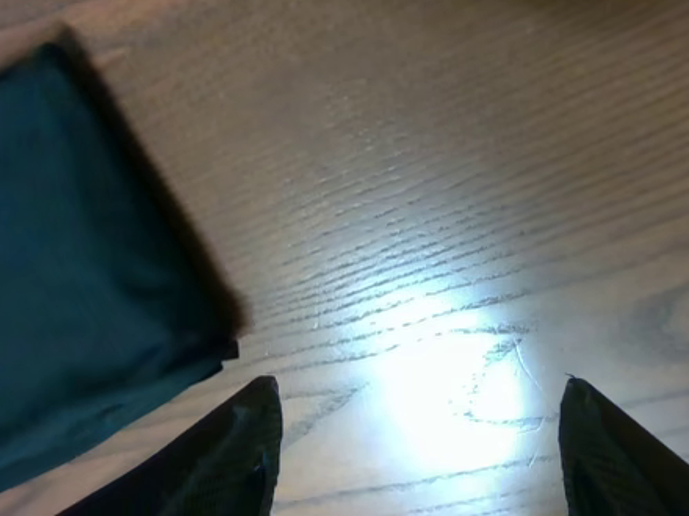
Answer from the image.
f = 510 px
[INFO] the dark fabric at pixel (79, 327) lateral side vs the fingertips: Left
[INFO] end effector advance needed to reach the dark fabric at pixel (79, 327): 120 mm
